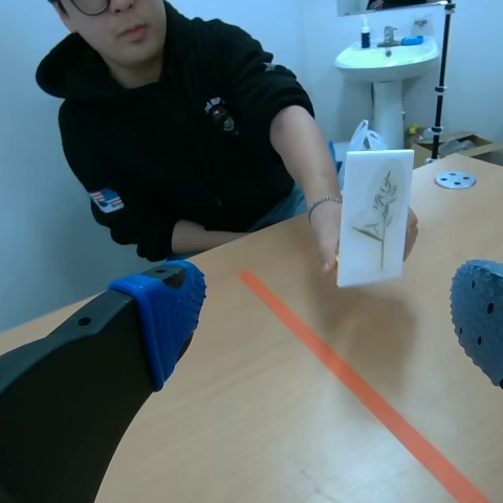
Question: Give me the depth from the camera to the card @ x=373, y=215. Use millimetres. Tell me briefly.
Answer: The card @ x=373, y=215 has a depth from the camera of 409mm.

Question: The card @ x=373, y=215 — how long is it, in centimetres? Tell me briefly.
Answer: The actual length of the card @ x=373, y=215 is close to 13.7cm.

